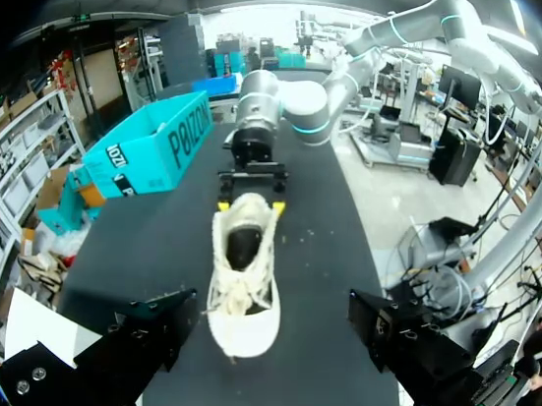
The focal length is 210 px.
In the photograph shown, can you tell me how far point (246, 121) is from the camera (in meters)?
0.381

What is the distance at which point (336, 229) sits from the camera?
1.233 ft

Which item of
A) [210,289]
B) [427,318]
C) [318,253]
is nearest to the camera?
[427,318]

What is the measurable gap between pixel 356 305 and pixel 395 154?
2.052 meters

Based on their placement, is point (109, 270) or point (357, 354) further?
point (109, 270)

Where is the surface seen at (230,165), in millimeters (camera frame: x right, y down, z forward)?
(-107, -100, 542)

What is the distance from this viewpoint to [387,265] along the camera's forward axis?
3.246 ft

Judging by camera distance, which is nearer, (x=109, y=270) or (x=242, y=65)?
(x=109, y=270)

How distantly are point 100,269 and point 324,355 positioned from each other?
444 mm

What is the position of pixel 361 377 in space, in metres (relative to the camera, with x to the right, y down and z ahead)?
(0.123, 0.229, 0.185)

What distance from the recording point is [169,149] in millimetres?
451

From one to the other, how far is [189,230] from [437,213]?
189.0cm

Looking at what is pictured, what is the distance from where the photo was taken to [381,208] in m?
1.429

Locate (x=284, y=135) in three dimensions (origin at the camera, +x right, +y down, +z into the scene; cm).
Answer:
(4.6, -22.9, 67.6)

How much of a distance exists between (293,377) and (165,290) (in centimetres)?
23.9

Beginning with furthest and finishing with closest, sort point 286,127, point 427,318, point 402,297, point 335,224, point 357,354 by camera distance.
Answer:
1. point 402,297
2. point 286,127
3. point 335,224
4. point 357,354
5. point 427,318

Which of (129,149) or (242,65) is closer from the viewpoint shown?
(129,149)

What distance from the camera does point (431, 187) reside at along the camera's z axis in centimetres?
164.8

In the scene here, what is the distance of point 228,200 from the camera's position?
0.416m

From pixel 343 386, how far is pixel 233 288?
7.93 inches

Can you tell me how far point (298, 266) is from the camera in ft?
1.053

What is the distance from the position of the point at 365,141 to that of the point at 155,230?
7.373ft

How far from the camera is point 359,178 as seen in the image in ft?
5.586
